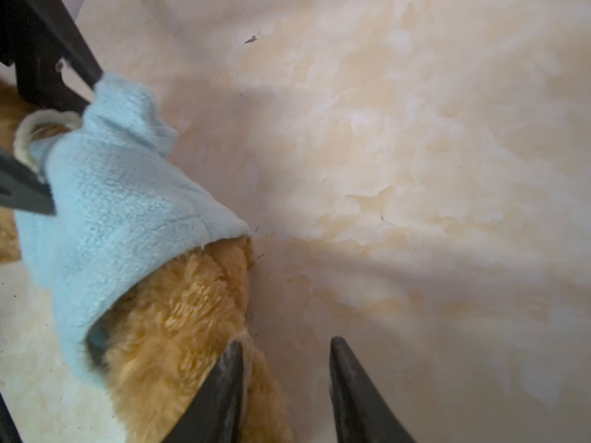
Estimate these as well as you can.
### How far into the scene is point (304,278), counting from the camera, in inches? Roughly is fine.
6 in.

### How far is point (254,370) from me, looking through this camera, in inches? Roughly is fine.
4 in.

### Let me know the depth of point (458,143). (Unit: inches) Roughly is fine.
6 in.

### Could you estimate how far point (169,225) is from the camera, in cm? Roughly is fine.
10 cm.

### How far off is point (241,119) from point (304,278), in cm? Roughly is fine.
14 cm.

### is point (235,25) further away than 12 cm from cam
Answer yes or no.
Yes.

